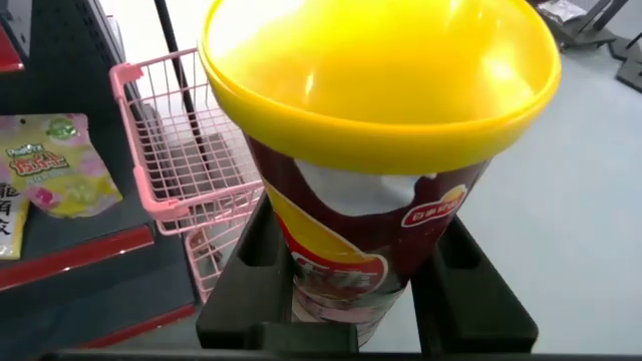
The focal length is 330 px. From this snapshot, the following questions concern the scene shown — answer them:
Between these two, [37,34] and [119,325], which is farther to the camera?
[119,325]

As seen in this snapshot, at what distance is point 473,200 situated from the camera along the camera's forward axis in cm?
141.0

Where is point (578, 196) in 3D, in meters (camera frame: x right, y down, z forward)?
(1.179, 0.070, 1.498)

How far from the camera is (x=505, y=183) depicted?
1.49 meters

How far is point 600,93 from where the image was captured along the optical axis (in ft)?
6.57

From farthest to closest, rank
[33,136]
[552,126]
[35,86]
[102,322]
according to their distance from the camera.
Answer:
1. [552,126]
2. [102,322]
3. [35,86]
4. [33,136]

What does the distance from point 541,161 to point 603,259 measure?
500 mm

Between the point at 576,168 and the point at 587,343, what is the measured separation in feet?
2.81

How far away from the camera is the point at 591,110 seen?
1.90m

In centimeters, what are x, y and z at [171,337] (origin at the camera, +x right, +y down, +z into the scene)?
(-43.9, 46.5, 97.5)

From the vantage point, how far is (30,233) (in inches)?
23.50

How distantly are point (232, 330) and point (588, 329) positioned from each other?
4.903 ft

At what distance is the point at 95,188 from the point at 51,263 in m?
0.16

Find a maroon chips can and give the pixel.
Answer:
[381, 90]

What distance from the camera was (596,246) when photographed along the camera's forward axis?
1.33 metres

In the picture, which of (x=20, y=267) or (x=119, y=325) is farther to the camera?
(x=119, y=325)

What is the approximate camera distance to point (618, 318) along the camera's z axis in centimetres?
116.0

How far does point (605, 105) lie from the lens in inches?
76.07
